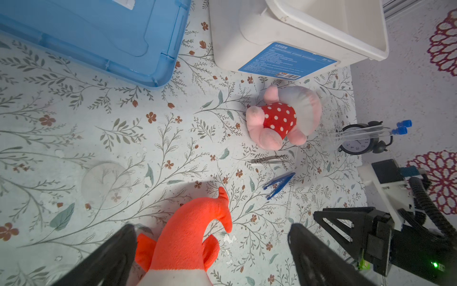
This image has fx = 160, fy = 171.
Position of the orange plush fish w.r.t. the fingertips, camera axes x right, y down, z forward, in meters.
-0.047, 0.087, 0.107
